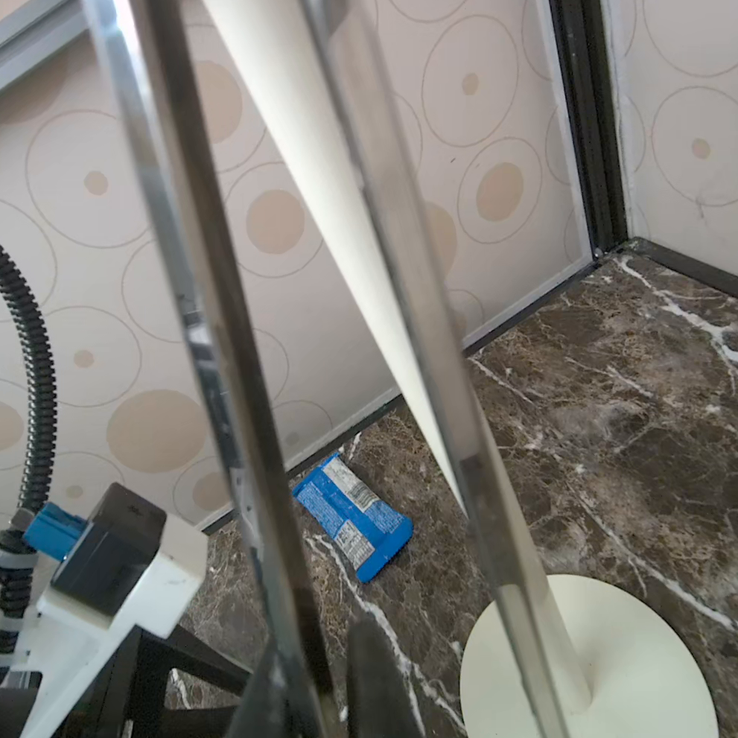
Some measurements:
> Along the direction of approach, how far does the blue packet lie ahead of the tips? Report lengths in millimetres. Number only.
275
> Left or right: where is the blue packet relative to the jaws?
right
